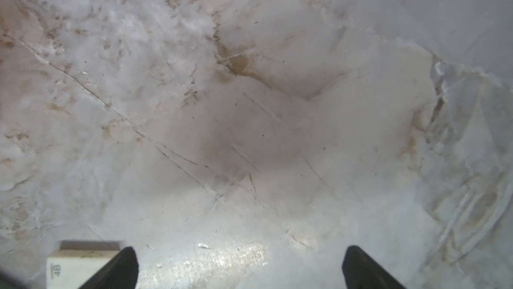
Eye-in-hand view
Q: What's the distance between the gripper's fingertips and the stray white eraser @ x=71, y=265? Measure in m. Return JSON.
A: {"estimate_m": 0.123}
